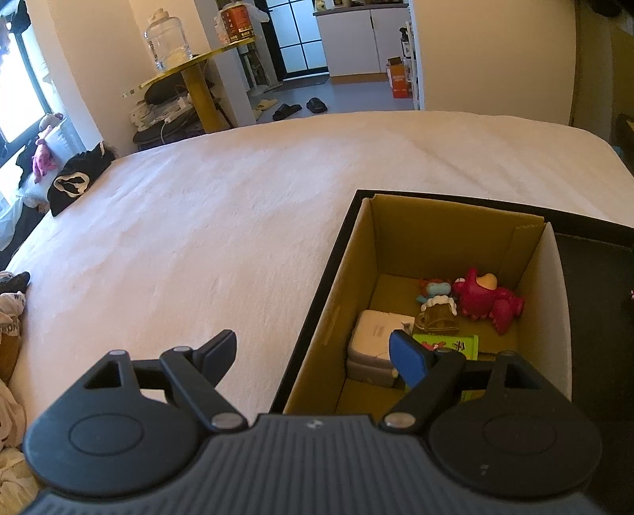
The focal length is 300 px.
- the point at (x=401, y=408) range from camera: 64 mm
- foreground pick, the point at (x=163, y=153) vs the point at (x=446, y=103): The point at (x=163, y=153)
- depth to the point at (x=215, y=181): 537 mm
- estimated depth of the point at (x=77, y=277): 445 mm
